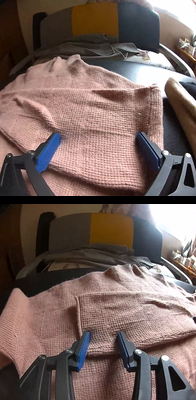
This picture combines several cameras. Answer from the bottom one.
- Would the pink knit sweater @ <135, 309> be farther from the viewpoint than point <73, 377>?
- yes
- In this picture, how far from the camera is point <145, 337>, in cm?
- 11.0 centimeters
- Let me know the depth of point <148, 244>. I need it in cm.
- 61.8 centimeters
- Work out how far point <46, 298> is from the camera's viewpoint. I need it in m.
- 0.179 meters
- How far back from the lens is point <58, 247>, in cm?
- 59.7 centimeters
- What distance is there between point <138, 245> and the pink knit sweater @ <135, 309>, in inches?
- 29.1 inches
